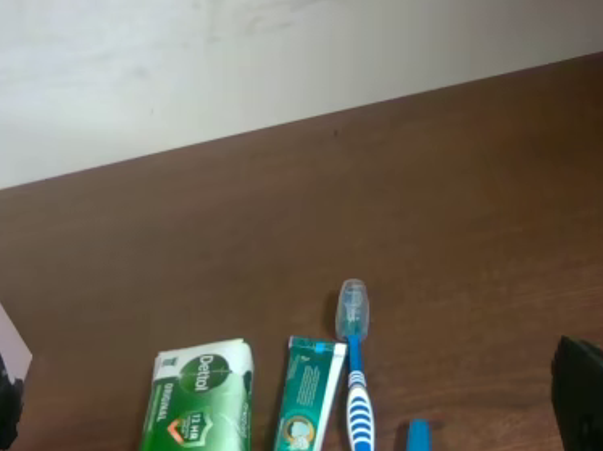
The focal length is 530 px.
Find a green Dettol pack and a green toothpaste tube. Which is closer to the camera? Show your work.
Green Dettol pack: at (194, 445), depth ≈ 24.2 cm
Green toothpaste tube: at (313, 369), depth ≈ 29.0 cm
Depths: 24.2 < 29.0
Answer: green Dettol pack
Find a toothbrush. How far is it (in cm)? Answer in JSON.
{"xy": [352, 308], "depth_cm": 31.1}
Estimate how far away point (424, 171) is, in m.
0.470
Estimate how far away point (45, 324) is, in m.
0.393
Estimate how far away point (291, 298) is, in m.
0.362
